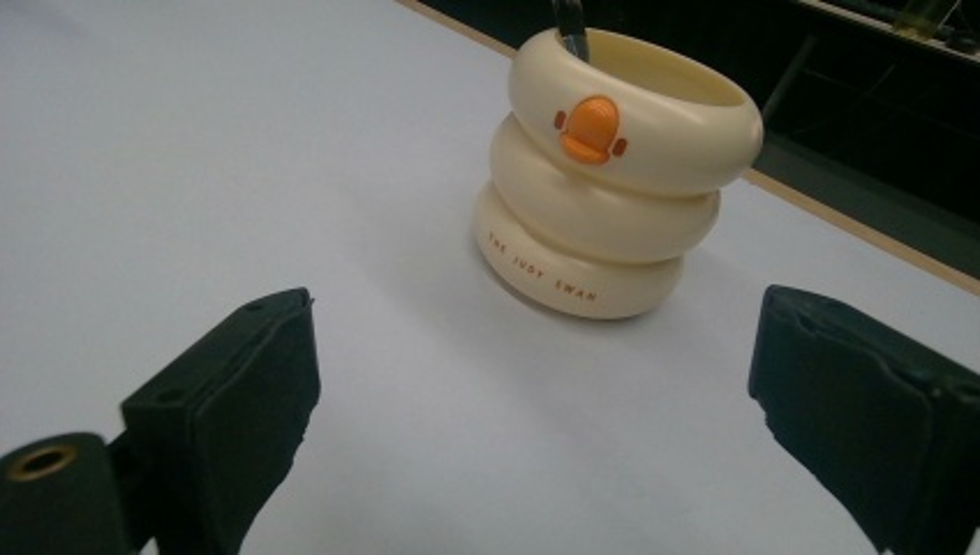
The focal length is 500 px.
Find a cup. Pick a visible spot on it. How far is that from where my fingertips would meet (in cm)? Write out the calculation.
Where the fingertips would meet: pixel (528, 306), depth: about 11.2 cm
Cup: pixel (627, 135), depth: about 16.5 cm
Ahead = object depth - fingertip depth = 16.5 - 11.2 = 5.3 cm
Right of the fingertips: about 3.7 cm
Down from the fingertips: about -5.3 cm
Straight-line distance = sqrt(ahead^2 + right^2 + down^2) = sqrt(5.3^2 + 3.7^2 + (-5.3)^2) = 8.4 cm
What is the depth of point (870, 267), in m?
0.337
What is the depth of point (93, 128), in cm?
24.7
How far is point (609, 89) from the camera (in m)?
0.166
